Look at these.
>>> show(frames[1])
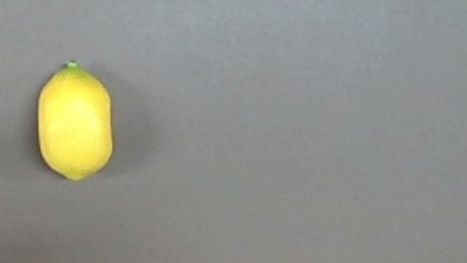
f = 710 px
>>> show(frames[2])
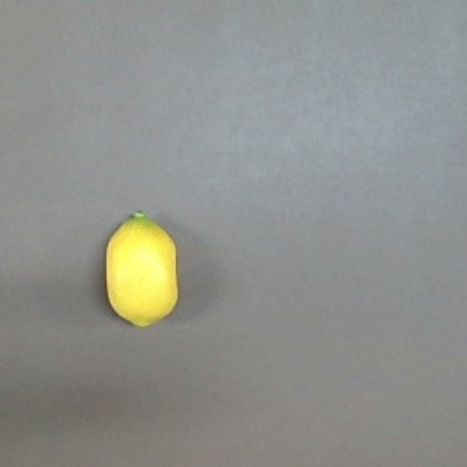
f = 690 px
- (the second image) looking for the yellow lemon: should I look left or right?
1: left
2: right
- 1
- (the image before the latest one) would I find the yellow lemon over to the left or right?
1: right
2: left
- 2
